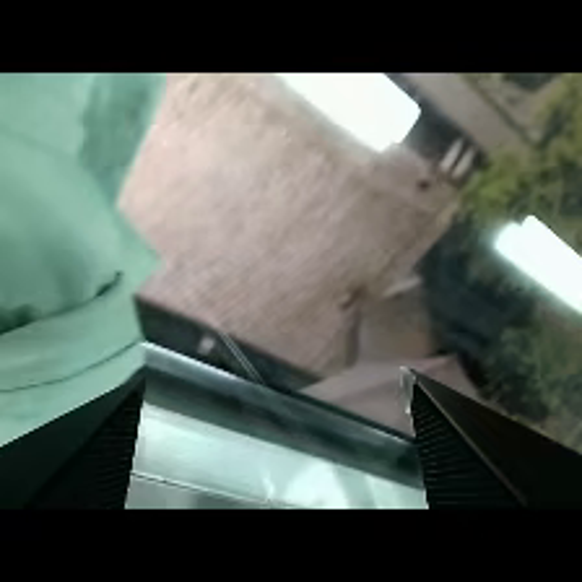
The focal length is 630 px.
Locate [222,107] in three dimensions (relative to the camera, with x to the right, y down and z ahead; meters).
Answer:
(-0.022, -0.085, 0.274)

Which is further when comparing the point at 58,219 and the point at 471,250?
the point at 471,250

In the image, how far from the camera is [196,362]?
331 mm

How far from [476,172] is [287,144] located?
0.120m

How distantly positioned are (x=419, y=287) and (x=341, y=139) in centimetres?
11.1

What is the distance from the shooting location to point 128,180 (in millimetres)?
271

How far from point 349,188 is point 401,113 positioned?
0.147ft

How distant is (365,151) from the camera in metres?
0.313

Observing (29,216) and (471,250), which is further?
(471,250)

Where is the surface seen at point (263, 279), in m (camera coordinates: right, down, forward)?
(-0.004, -0.011, 0.325)

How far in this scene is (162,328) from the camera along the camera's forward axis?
31.4cm

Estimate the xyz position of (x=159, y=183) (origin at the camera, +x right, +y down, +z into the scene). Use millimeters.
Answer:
(-50, -53, 278)

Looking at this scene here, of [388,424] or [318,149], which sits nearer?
[318,149]

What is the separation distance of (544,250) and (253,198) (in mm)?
211

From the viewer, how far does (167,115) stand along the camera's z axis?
0.265m

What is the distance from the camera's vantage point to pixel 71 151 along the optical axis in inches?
10.05

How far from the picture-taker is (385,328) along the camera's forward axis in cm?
37.6

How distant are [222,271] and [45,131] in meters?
0.107

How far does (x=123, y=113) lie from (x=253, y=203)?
0.076 metres

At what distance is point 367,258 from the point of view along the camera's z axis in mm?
346

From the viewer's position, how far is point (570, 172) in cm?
37.9
